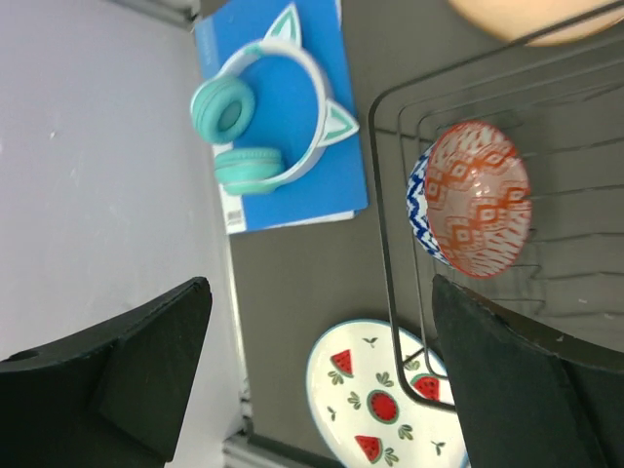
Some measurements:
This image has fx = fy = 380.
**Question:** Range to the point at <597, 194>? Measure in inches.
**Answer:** 12.1 inches

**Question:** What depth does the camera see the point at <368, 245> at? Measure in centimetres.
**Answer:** 44.2 centimetres

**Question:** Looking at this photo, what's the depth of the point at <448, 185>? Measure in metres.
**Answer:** 0.277 metres

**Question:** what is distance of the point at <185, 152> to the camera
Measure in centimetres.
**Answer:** 63.6 centimetres

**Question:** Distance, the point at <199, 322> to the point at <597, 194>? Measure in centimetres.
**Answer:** 32.7 centimetres

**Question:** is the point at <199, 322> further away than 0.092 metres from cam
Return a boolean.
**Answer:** True

